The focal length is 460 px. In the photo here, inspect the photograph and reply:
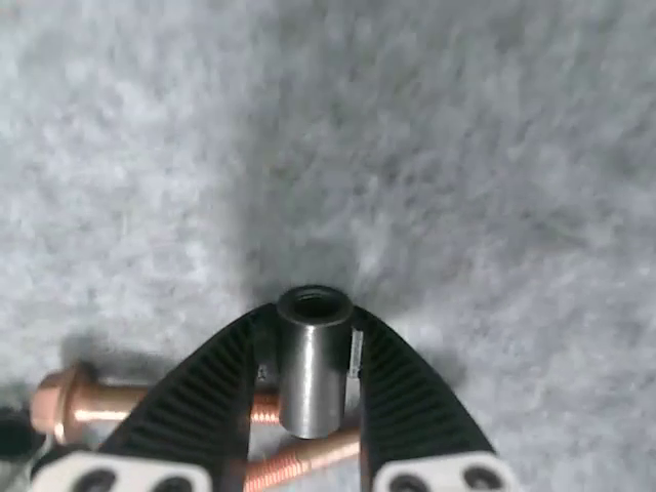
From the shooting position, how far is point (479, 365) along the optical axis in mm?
131

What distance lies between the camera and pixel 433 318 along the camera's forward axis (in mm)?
123

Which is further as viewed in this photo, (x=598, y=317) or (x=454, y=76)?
(x=598, y=317)

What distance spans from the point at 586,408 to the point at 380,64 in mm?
117

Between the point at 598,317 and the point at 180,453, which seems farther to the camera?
the point at 598,317

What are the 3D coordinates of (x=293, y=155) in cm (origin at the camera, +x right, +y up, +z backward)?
(-1.0, 2.0, -10.2)

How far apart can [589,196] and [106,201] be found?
0.111 meters

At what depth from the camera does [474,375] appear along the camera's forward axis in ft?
0.434

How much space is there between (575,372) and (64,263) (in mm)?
140

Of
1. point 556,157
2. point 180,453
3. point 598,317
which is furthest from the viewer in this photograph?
point 598,317

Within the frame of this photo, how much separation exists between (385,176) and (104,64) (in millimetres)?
63

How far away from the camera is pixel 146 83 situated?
9.5cm

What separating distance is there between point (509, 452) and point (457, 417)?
7.8cm

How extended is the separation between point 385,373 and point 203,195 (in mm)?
57

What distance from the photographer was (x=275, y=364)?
113 millimetres

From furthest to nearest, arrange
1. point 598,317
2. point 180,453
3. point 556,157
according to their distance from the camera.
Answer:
point 598,317 > point 556,157 > point 180,453

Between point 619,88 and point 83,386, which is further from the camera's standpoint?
point 83,386

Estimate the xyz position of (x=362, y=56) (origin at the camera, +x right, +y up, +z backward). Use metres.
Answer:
(0.005, 0.038, -0.093)

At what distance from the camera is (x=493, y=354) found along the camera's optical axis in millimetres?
129

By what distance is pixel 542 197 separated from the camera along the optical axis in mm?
107

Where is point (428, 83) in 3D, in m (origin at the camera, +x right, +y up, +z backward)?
(0.019, 0.033, -0.095)

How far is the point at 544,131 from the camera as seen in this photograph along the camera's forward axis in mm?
100

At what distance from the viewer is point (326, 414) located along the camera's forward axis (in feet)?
0.366
